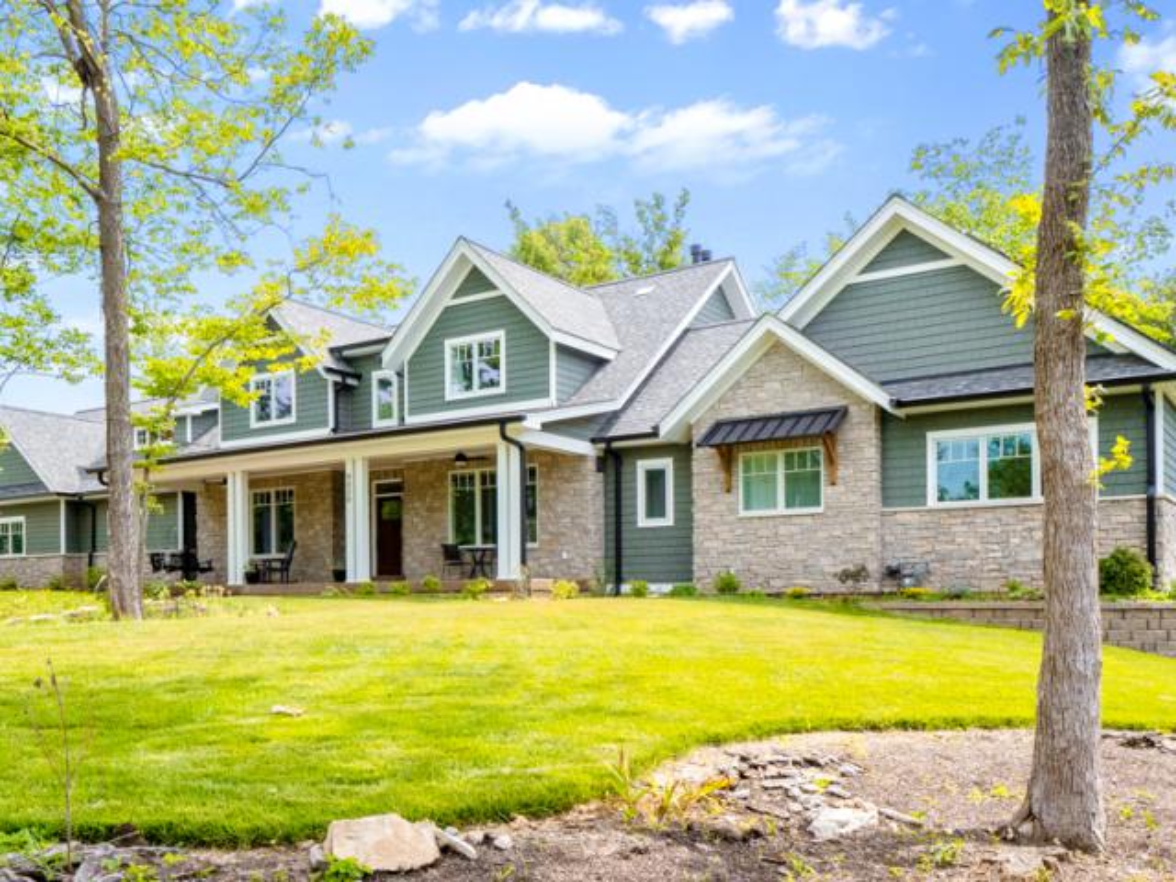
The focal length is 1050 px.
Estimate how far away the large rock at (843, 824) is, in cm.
468.8
